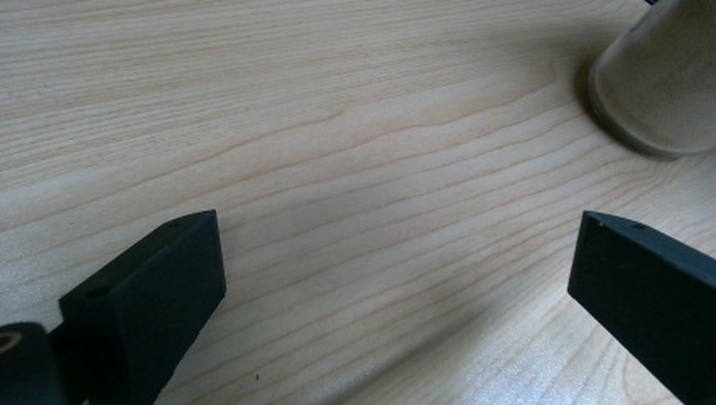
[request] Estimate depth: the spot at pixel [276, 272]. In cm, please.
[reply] 12.0 centimetres
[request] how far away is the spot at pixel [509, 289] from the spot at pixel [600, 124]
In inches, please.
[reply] 5.3 inches
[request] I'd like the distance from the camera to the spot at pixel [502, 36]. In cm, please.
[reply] 23.5 centimetres
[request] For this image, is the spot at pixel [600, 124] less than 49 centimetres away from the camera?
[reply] Yes
